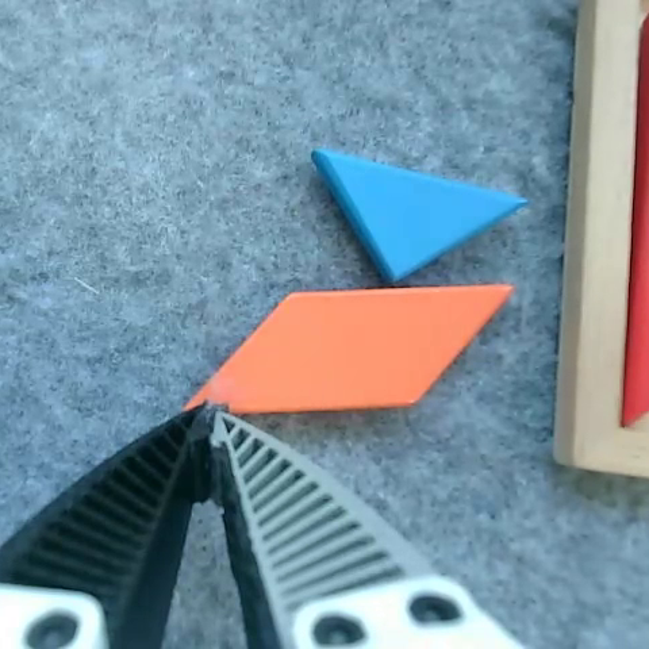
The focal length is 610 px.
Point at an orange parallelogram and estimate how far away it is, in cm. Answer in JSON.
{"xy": [356, 349], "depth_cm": 12.7}
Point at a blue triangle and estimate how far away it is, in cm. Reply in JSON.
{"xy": [411, 211], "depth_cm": 13.0}
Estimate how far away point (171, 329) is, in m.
0.137
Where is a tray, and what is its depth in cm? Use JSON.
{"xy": [594, 203], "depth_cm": 13.1}
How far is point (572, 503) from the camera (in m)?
0.133
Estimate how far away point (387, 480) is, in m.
0.134
